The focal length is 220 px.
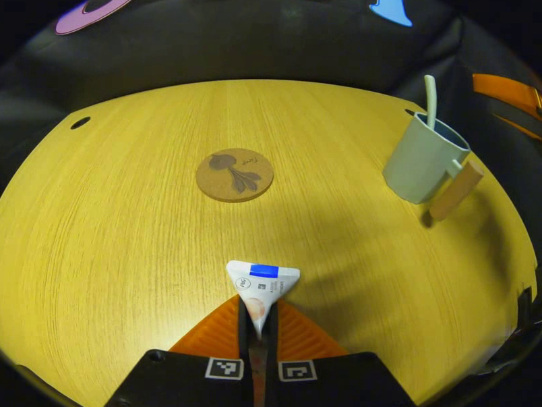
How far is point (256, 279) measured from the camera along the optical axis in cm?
12.8

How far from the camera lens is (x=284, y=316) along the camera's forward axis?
11.0cm

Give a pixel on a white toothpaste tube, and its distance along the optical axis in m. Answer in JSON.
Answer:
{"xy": [262, 285], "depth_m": 0.125}

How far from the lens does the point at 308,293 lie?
0.148m

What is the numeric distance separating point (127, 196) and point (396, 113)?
1.936ft

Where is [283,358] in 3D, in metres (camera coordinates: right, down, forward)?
(0.006, 0.076, 0.071)

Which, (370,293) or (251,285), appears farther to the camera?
(370,293)

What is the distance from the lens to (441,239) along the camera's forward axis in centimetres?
18.9

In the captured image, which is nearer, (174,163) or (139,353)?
(139,353)

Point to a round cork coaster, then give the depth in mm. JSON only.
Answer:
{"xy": [234, 175], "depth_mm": 220}

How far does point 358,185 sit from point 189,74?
1.625ft

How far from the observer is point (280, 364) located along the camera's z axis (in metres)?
0.063

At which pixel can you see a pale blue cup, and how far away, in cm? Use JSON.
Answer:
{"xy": [424, 160], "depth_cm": 17.8}

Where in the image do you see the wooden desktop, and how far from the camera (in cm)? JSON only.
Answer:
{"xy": [101, 239], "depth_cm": 15.8}

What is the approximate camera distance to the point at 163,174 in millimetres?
221

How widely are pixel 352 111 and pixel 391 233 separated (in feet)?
1.037

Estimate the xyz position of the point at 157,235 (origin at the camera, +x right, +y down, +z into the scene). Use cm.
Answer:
(-10.0, 3.1, 17.0)

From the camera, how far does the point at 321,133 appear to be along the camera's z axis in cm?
30.4

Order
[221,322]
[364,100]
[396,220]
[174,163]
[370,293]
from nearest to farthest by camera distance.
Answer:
[221,322] < [370,293] < [396,220] < [174,163] < [364,100]

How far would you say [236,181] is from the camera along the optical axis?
21.5cm

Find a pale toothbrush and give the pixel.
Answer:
[431, 100]

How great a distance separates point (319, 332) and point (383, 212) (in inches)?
6.43
